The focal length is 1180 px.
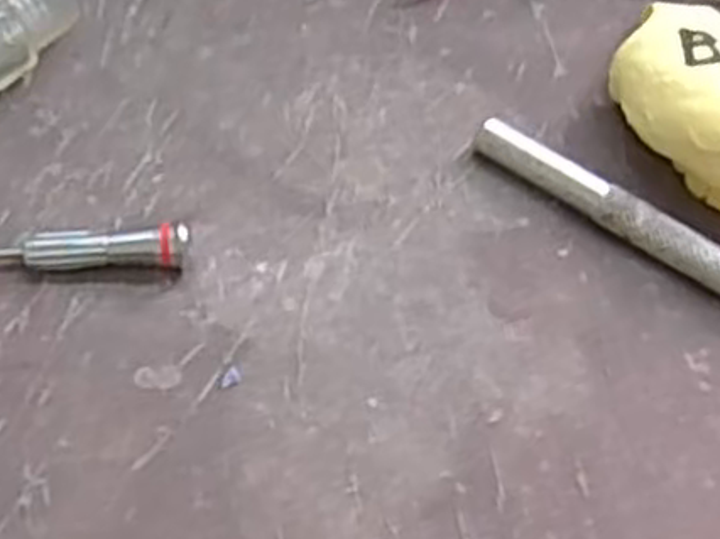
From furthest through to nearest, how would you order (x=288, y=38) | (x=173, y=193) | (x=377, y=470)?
(x=288, y=38)
(x=173, y=193)
(x=377, y=470)

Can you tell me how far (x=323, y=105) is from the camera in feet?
0.802

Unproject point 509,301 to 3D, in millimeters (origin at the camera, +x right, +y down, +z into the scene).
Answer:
(28, 6, 224)

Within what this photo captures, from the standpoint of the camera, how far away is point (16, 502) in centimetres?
19.7

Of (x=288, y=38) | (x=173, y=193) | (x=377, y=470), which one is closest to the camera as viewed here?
(x=377, y=470)

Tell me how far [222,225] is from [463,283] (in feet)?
0.157

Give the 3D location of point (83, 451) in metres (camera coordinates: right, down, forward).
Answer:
(-0.047, 0.031, 0.202)

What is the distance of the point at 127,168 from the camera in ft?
0.762

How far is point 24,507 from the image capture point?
19.6cm

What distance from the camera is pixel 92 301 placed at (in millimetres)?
217

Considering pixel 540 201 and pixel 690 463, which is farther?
pixel 540 201

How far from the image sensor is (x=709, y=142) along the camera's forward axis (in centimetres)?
22.2

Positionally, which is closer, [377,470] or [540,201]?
[377,470]

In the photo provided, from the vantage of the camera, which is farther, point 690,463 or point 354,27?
point 354,27

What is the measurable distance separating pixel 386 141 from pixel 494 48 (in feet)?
0.120

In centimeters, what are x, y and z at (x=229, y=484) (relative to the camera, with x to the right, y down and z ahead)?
(-2.2, 3.6, 20.2)

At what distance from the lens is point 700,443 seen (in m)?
0.214

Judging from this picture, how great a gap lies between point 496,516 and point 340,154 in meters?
0.079

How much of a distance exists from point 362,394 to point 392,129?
0.197 feet

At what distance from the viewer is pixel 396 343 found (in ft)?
0.714

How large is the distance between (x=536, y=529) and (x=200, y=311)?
0.071m

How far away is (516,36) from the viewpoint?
26.0cm

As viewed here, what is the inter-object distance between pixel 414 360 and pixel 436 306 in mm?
12
